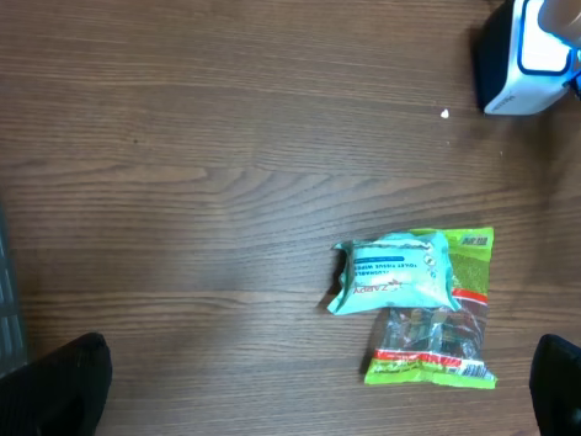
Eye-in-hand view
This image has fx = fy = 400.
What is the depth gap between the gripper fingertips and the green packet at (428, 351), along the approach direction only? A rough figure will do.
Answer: around 9 inches
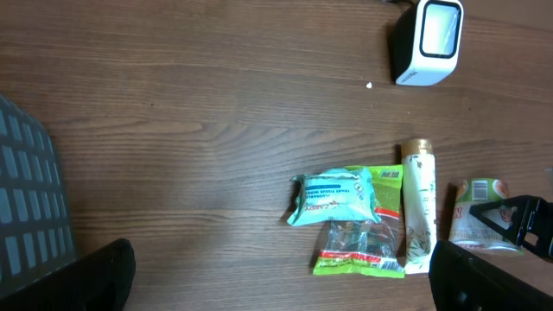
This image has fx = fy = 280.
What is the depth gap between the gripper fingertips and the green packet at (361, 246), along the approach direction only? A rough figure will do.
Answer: around 9 inches
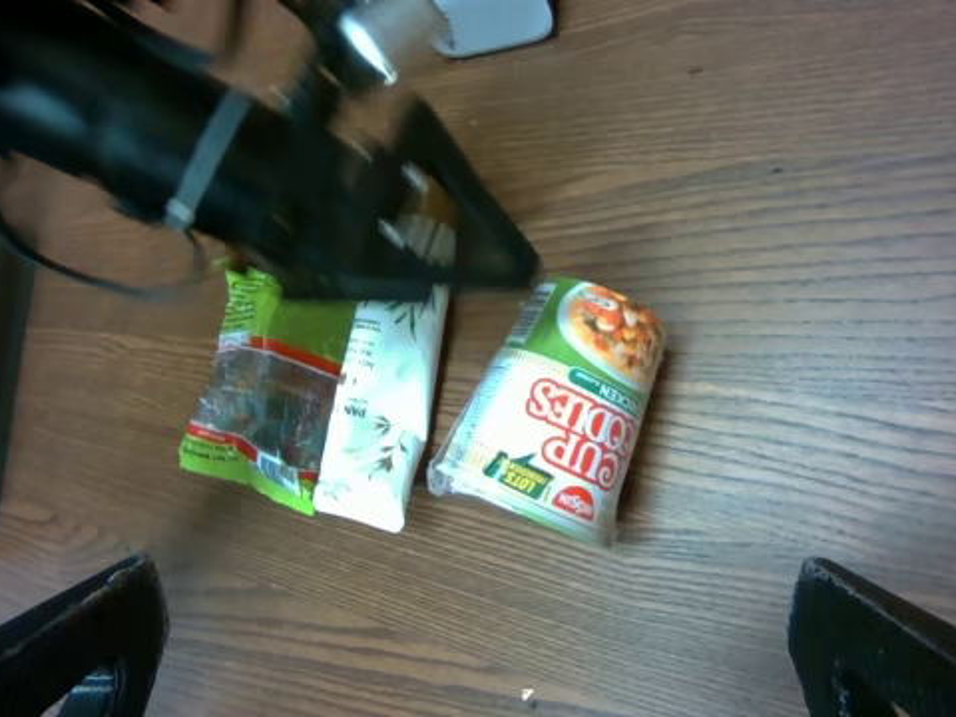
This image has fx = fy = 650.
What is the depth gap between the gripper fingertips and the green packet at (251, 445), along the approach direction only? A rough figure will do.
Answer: around 11 inches
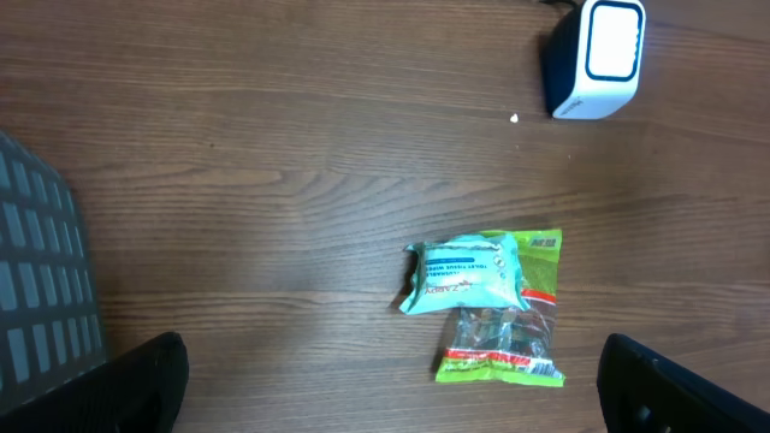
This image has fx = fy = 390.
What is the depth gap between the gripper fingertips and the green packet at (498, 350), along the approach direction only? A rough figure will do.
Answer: around 9 inches
